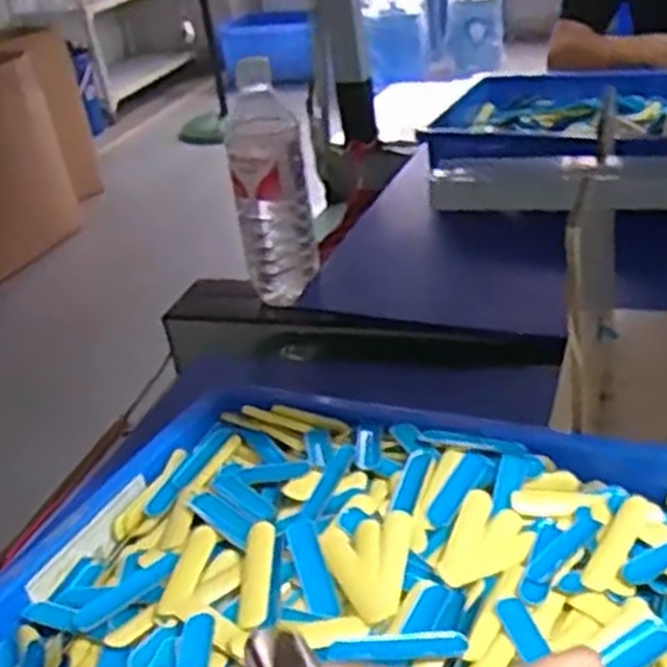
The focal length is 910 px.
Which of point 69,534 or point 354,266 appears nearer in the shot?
point 69,534

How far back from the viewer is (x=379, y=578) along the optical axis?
17.18 inches

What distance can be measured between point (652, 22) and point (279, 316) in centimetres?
94.3

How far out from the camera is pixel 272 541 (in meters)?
0.460

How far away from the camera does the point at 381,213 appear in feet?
3.398

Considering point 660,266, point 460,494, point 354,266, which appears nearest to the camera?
point 460,494

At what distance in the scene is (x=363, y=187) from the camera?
1160 mm

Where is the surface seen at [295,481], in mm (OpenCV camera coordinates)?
(-21, 81, 500)

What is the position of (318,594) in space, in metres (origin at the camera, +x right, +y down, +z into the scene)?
(-0.007, 0.126, 0.434)

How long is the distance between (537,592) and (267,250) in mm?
491

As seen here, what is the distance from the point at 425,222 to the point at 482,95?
0.212 meters

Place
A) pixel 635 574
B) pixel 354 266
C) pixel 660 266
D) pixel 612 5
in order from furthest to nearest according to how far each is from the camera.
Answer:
1. pixel 612 5
2. pixel 354 266
3. pixel 660 266
4. pixel 635 574

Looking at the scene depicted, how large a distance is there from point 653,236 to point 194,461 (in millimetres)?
492

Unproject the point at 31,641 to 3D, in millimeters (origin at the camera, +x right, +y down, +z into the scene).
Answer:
(-140, 144, 428)

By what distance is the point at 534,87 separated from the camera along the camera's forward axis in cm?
117.7

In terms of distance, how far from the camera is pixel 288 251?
0.838 meters

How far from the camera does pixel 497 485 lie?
1.605 feet

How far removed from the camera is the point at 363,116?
48.20 inches

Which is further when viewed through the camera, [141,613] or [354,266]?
[354,266]

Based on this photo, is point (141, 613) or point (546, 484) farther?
point (546, 484)

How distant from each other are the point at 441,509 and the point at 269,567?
95 mm

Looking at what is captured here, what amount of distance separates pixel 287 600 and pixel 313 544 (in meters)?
0.034

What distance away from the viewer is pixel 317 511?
47.7cm
